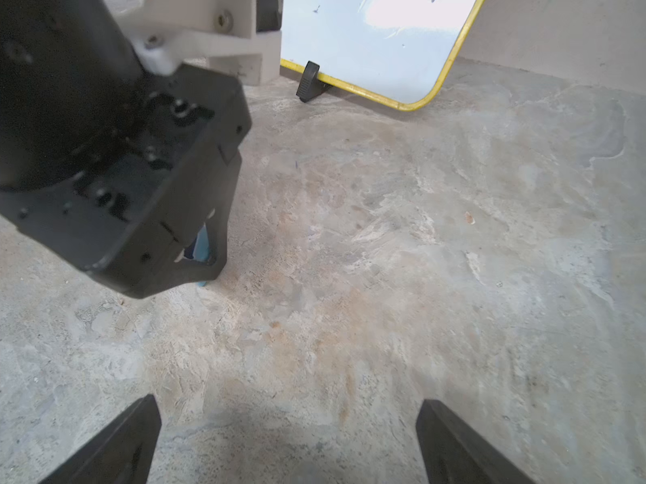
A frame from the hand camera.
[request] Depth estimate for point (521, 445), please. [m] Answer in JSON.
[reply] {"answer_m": 0.14}
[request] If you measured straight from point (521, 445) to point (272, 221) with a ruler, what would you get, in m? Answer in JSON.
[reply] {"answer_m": 0.18}
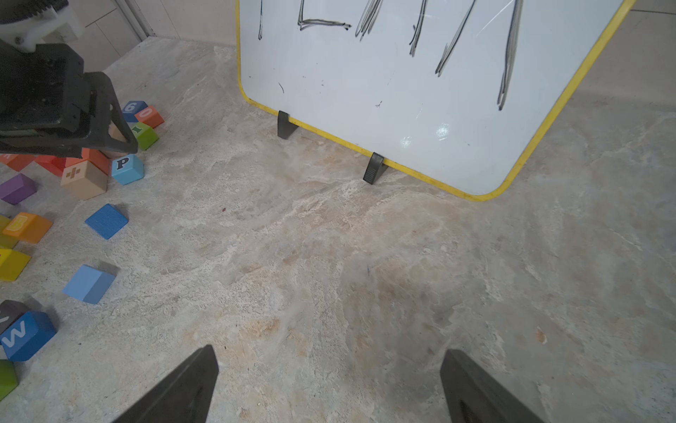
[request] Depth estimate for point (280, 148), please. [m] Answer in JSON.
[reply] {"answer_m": 0.32}
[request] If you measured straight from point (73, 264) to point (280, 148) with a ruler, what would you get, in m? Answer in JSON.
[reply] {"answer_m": 0.28}
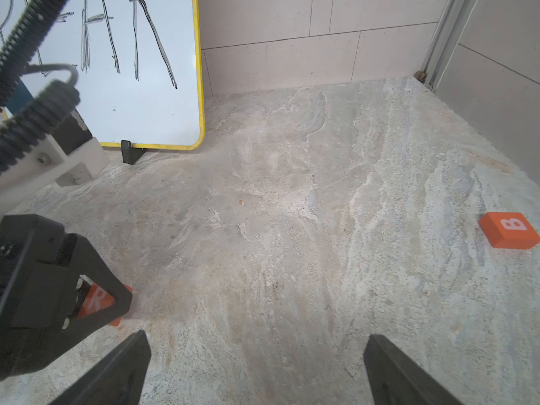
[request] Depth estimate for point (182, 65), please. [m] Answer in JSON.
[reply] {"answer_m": 0.30}
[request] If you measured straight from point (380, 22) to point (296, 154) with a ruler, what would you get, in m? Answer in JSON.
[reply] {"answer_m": 0.33}
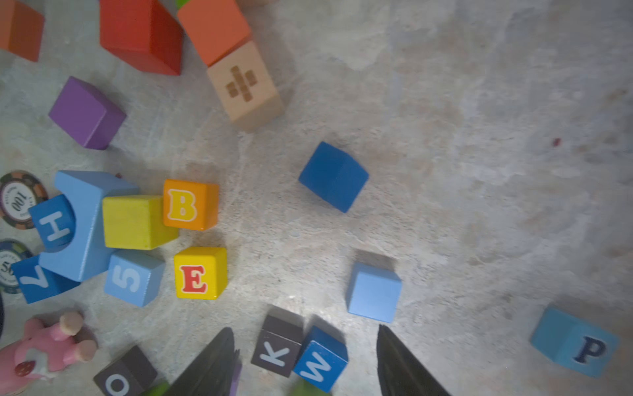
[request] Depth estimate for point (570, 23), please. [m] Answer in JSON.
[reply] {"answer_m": 0.13}
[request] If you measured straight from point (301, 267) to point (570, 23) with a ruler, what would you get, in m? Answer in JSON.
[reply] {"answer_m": 0.21}
